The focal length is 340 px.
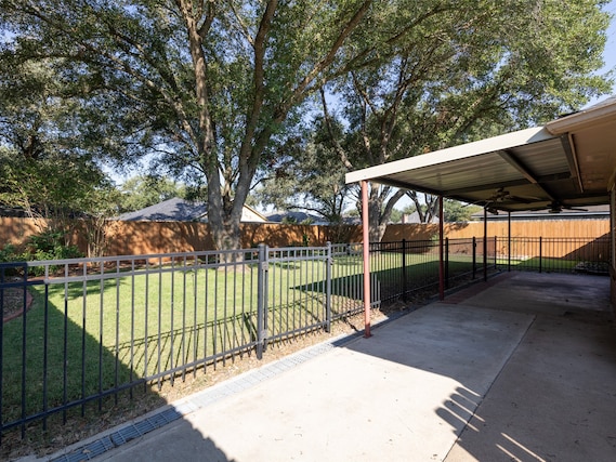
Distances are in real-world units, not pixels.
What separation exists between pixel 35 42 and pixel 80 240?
6641 mm

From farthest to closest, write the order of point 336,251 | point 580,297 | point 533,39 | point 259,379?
1. point 533,39
2. point 580,297
3. point 336,251
4. point 259,379

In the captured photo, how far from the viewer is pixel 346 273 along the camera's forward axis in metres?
6.15

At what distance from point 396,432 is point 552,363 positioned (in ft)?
8.77

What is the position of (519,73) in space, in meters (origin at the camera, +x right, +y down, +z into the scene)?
(6.98, -5.25, 11.46)

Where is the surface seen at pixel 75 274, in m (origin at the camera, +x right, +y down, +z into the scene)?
(-7.22, 1.34, 10.12)

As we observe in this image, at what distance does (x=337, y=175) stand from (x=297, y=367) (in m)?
19.4

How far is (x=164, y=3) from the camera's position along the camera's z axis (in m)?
9.87

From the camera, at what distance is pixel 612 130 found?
12.0ft

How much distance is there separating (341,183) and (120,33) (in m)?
16.0

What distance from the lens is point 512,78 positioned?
12115mm

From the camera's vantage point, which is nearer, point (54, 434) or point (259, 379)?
point (54, 434)

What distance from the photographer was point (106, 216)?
41.3 feet

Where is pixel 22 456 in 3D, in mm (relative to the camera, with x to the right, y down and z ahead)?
(-2019, 1589, 2289)

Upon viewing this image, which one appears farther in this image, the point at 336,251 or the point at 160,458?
the point at 336,251

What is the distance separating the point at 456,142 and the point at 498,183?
327 inches

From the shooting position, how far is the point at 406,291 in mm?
7503

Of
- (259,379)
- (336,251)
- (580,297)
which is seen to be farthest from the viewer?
(580,297)

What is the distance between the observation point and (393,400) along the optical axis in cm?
320

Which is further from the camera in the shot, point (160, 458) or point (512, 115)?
point (512, 115)

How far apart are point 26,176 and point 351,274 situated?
10885 mm

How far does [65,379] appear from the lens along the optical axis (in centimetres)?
249

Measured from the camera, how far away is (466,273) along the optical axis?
11.3 metres
